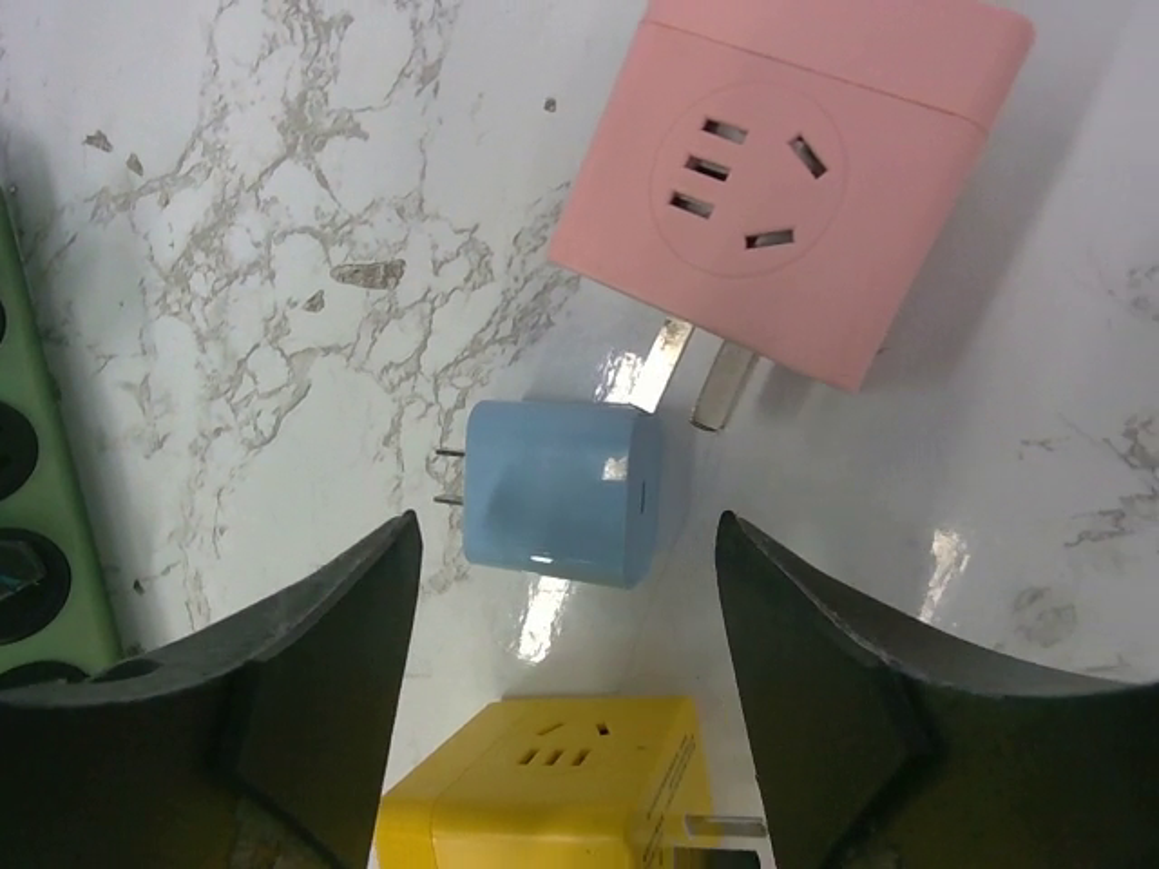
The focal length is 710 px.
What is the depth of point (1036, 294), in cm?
15.0
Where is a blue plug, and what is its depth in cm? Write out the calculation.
Position in the image: (562, 487)
Edges: (465, 486), (658, 498)
Size in pixels = √((658 − 465)² + (498 − 486)²) = 193 px
True size ≈ 4.7 cm
Depth = focal length × true size ÷ size in pixels = 710 × 4.7 ÷ 193 = 17.3 cm
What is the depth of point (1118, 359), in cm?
14.6
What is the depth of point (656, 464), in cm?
17.8
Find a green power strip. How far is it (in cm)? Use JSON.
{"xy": [58, 634], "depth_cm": 23.1}
